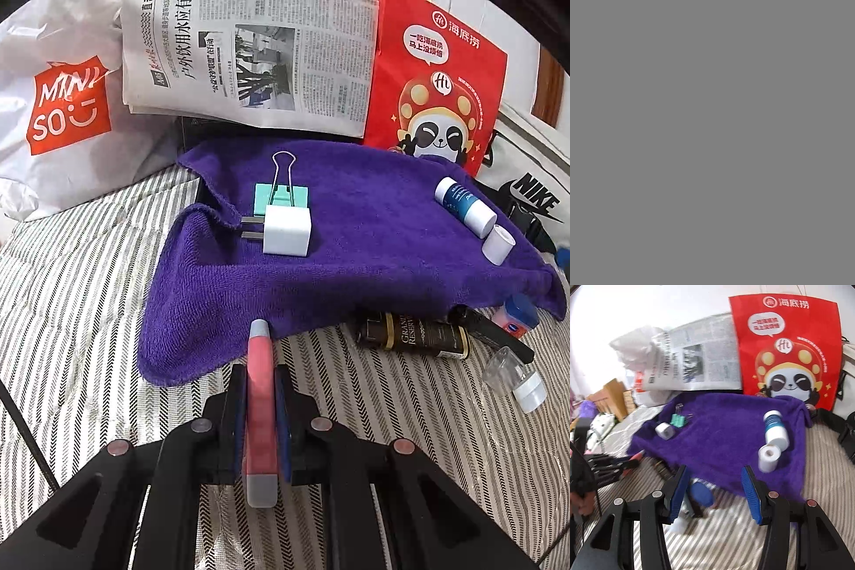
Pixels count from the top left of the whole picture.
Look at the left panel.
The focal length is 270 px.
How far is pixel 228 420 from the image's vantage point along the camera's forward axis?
0.254ft

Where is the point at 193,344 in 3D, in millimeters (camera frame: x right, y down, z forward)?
(-41, 26, 113)

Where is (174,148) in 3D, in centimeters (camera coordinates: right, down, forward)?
(-12.3, -16.1, 26.3)

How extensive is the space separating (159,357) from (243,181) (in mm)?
184

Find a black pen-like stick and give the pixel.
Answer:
(494, 335)

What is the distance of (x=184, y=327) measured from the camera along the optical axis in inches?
4.31

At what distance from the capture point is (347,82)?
9.04 inches

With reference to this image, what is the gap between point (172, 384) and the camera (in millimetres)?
111

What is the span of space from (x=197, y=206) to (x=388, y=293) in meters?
0.116

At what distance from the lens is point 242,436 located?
0.242 feet

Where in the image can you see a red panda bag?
[438, 78]

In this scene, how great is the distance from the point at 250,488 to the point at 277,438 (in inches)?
0.90

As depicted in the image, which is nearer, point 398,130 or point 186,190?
point 186,190

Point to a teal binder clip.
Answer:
[282, 199]

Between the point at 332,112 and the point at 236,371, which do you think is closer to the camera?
the point at 236,371

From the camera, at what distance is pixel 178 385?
11.3cm

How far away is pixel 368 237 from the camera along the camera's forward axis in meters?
0.200

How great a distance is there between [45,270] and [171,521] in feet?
0.706

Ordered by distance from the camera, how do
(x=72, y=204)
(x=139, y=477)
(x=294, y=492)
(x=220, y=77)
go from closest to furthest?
(x=139, y=477)
(x=294, y=492)
(x=220, y=77)
(x=72, y=204)

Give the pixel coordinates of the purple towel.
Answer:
(372, 262)

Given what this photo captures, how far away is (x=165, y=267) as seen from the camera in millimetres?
128

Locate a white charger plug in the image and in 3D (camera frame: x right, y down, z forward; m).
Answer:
(286,231), at (0.001, -0.032, 0.158)

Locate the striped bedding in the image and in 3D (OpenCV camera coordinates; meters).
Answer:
(66, 350), at (-0.126, 0.036, 0.114)
